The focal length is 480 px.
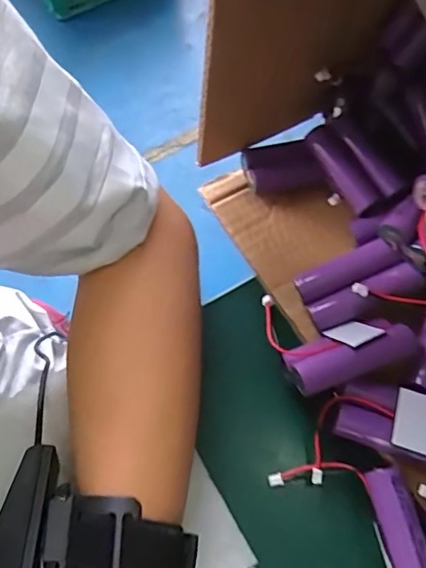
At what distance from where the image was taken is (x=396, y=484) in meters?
0.24

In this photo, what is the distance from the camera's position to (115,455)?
22.9cm

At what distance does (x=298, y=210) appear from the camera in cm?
33.7

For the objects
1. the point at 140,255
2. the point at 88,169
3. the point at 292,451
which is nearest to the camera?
the point at 88,169

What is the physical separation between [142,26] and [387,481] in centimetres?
158.9

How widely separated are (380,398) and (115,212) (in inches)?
6.81

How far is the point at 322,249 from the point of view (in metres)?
0.33

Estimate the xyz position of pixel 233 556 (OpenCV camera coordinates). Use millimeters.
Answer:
(9, 137, 251)

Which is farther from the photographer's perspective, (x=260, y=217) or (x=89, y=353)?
(x=260, y=217)

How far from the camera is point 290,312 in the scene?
31.1cm

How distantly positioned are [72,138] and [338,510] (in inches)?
9.15

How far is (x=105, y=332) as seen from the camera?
0.23m

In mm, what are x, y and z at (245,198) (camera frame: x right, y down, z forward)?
(21, -60, 341)

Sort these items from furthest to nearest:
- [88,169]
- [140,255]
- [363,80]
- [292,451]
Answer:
1. [363,80]
2. [292,451]
3. [140,255]
4. [88,169]

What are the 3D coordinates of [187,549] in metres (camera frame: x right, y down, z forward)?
(-0.012, 0.117, 0.218)

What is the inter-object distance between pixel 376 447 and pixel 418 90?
21.3 centimetres

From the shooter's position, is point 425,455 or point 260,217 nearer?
point 425,455

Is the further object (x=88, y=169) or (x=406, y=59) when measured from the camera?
(x=406, y=59)

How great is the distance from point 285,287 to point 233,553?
0.15m

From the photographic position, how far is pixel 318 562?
256 mm

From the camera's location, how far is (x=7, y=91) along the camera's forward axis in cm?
18.5

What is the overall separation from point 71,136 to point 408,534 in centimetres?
23.9

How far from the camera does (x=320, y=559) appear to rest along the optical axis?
0.26 metres
